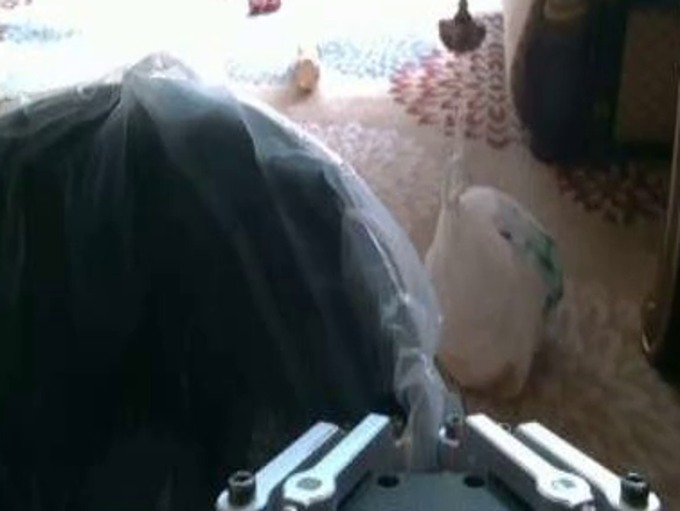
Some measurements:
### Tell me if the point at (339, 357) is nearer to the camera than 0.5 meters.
Yes

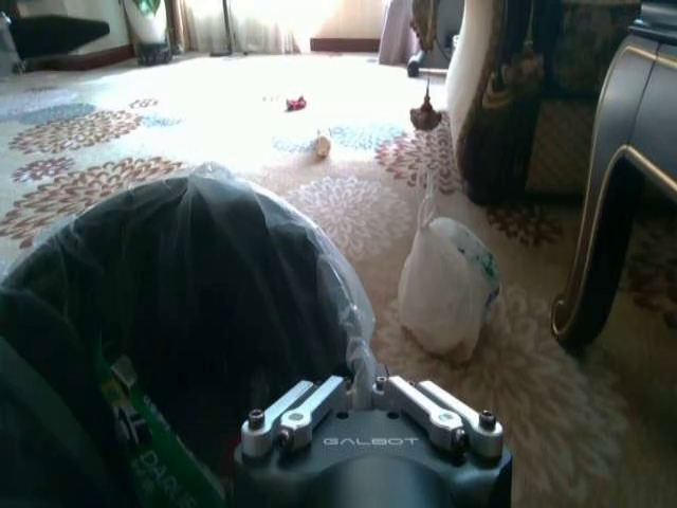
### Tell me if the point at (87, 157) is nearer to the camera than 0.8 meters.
No

